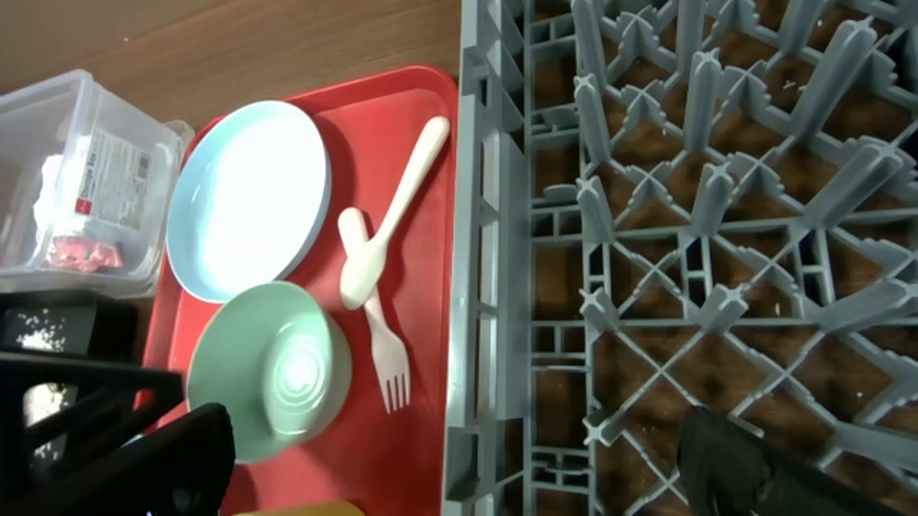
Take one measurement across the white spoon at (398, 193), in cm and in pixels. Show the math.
Real size ≈ 15.5 cm
Edge pixels: (344, 306), (435, 117)
Size in the image = √((435 − 344)² + (306 − 117)²) = 210 px
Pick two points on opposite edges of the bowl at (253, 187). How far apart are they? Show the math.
Real size ≈ 18.3 cm
Edge pixels: (202, 298), (297, 108)
Size in the image = √((297 − 202)² + (298 − 108)²) = 212 px
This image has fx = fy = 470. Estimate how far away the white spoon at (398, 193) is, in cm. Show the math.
Depth = focal length × real size ÷ size in the image = 470 × 15.5 ÷ 210 = 34.7 cm
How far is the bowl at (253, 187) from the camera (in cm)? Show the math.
Depth = focal length × real size ÷ size in the image = 470 × 18.3 ÷ 212 = 40.6 cm
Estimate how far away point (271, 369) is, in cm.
35.2
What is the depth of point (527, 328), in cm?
27.6
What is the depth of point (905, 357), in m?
0.198
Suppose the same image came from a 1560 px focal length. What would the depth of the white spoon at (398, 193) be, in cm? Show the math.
Depth = focal length × real size ÷ size in the image = 1560 × 15.5 ÷ 210 = 115.1 cm
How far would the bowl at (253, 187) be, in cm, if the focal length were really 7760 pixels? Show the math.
Depth = focal length × real size ÷ size in the image = 7760 × 18.3 ÷ 212 = 669.8 cm
